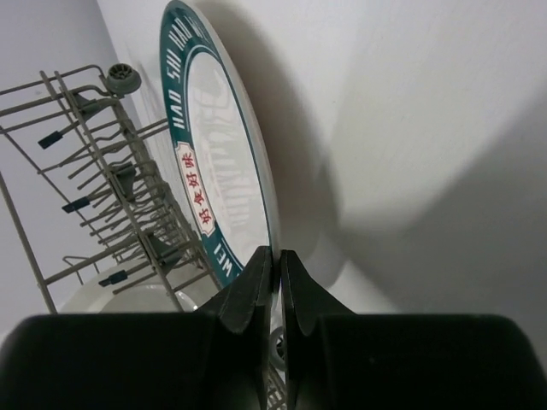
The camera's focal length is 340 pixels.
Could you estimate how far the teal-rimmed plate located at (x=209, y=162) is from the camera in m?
roughly 0.233 meters
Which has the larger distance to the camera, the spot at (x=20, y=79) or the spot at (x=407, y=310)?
the spot at (x=20, y=79)
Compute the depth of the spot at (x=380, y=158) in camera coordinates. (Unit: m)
roughly 0.101 meters
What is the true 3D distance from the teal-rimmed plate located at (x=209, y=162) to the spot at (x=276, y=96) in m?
roughly 0.106 meters
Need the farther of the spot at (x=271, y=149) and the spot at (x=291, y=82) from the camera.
the spot at (x=271, y=149)
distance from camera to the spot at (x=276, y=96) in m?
roughly 0.139 meters
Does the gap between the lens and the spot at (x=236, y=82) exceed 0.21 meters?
no
